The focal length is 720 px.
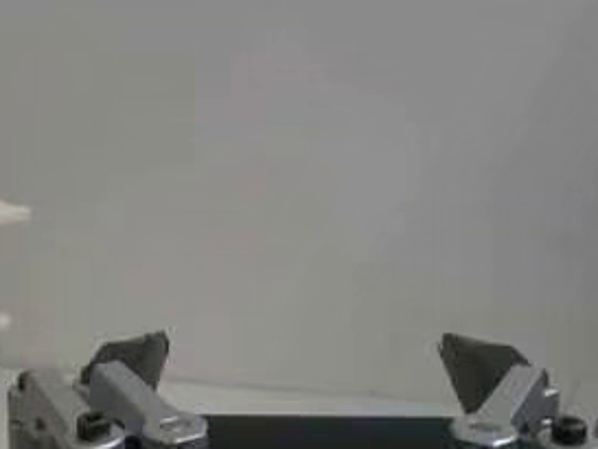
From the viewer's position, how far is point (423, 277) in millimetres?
676

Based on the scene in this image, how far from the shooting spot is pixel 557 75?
64.4 cm

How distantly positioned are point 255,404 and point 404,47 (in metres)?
0.351

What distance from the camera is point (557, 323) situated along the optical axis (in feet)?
2.213

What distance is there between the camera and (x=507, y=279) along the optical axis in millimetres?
672

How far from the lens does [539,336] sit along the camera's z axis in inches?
26.67

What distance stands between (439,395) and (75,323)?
0.357 meters

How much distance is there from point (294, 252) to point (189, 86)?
0.185 metres

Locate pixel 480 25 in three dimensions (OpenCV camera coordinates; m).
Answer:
(0.164, -0.180, 0.642)

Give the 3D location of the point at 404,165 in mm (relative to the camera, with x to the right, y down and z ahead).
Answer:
(96, -55, 663)

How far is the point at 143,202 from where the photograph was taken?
0.684m

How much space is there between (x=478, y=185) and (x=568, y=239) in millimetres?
95

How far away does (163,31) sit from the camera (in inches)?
26.05

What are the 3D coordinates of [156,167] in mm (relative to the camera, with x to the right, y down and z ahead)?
(-136, -55, 679)

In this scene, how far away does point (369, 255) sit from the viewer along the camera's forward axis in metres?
0.677

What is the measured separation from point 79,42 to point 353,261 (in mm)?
333

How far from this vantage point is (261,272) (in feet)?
2.248

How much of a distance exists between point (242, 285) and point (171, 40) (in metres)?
0.241
